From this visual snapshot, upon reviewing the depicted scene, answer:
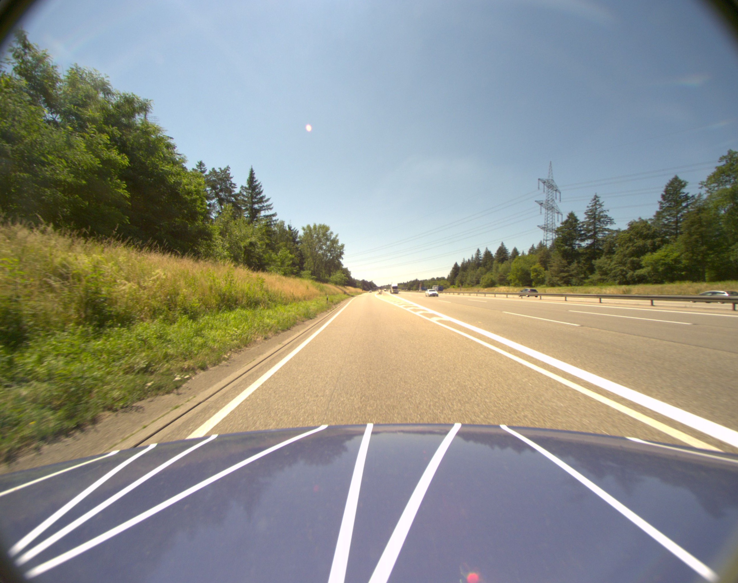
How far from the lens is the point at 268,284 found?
1806 centimetres

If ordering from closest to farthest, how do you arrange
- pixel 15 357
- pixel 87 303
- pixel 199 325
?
1. pixel 15 357
2. pixel 87 303
3. pixel 199 325

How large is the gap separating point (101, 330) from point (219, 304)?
4.19m

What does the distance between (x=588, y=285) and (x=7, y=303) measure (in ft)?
267

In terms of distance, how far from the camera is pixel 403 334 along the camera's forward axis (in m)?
9.45

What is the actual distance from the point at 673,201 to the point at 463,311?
79445 mm

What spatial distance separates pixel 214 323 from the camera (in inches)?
313

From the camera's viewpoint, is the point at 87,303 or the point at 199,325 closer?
the point at 87,303

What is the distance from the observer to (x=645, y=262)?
186 feet

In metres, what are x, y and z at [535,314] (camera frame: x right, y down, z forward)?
(9.14, 1.11, 14.35)

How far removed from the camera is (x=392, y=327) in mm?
11236

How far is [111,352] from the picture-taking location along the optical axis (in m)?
4.61

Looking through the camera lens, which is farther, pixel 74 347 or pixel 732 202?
pixel 732 202

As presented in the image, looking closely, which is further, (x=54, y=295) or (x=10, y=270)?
(x=54, y=295)

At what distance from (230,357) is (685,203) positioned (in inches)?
3778

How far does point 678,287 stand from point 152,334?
60814 millimetres

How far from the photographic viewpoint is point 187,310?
292 inches

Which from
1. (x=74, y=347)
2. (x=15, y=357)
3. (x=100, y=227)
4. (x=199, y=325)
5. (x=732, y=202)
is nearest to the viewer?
(x=15, y=357)

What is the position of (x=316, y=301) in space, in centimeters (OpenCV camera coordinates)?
(-497, 64, 2374)

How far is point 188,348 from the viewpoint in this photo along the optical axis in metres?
5.86

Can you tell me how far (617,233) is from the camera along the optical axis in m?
77.7

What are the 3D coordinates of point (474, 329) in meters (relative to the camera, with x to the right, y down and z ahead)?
(3.98, 1.34, 9.94)

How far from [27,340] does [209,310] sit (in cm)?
473
